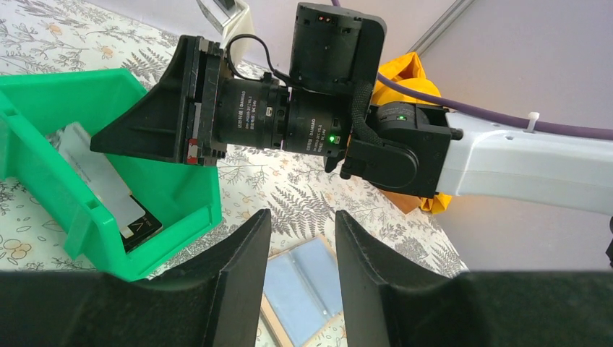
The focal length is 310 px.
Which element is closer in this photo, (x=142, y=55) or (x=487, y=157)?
(x=487, y=157)

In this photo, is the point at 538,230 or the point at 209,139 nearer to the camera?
the point at 209,139

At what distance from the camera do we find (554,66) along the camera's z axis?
660 mm

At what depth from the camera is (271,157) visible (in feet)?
1.676

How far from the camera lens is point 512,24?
72.0cm

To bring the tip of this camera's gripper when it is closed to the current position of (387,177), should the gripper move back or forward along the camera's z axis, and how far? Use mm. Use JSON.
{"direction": "forward", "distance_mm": 85}

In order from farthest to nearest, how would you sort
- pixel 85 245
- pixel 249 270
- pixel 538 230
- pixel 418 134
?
pixel 538 230
pixel 85 245
pixel 418 134
pixel 249 270

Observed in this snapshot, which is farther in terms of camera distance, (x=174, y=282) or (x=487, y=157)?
(x=487, y=157)

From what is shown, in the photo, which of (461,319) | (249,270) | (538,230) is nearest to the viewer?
(461,319)

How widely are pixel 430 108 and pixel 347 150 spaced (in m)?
0.085

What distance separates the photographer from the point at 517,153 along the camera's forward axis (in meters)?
0.222

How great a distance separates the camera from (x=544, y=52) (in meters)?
0.673

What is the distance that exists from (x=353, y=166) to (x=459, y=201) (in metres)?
0.651

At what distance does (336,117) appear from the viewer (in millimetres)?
238

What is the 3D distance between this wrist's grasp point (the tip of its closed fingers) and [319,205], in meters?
0.362

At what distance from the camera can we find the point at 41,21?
38.7cm

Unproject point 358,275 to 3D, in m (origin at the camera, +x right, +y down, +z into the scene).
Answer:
(0.014, 0.027, 0.086)

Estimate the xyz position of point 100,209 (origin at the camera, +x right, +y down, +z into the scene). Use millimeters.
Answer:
(-147, 23, 218)

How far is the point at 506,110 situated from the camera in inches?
28.40

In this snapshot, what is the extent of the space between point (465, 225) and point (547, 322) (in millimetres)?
834

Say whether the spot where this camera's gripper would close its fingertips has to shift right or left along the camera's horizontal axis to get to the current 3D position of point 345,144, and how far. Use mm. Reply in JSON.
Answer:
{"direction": "right", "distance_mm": 32}

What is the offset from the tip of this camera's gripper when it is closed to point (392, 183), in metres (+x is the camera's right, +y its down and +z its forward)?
(0.066, -0.013, 0.088)

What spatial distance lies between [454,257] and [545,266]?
0.602 feet

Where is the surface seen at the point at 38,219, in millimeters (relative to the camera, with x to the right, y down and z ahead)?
(-226, 36, 258)

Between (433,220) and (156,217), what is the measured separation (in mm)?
642

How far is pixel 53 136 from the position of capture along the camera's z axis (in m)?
0.291

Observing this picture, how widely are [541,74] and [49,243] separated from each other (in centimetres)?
88.7
